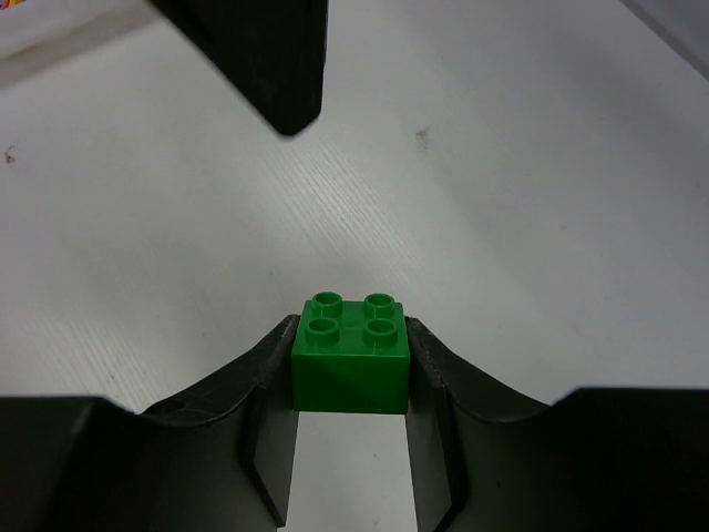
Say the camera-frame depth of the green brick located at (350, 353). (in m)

0.114 m.

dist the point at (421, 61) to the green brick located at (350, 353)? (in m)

0.364 m.

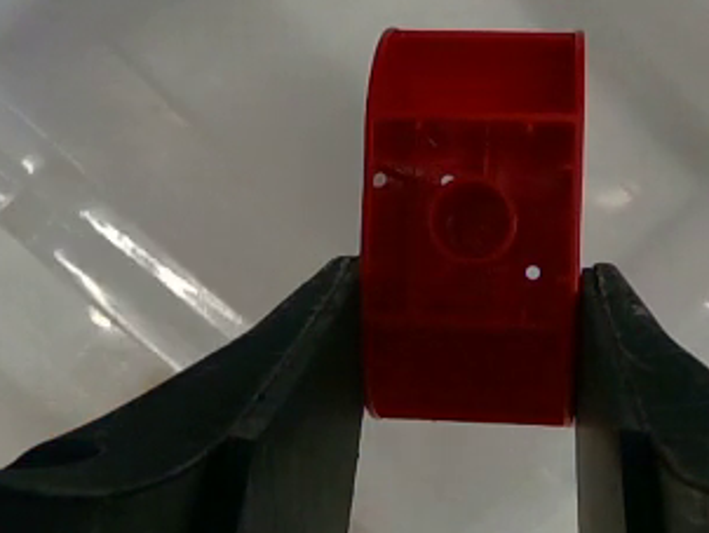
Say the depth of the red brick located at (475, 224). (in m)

0.133 m.

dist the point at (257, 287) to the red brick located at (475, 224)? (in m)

0.133 m.

